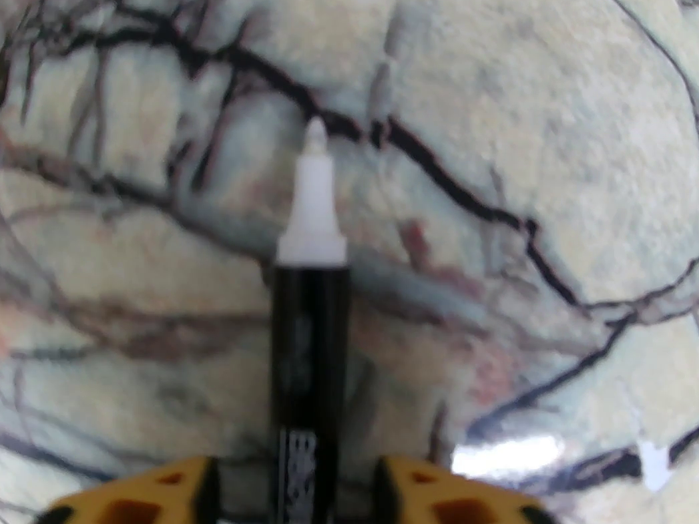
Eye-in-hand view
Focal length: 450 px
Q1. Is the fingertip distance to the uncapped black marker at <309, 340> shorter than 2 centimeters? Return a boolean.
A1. False

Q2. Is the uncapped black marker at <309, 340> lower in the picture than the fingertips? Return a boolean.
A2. False

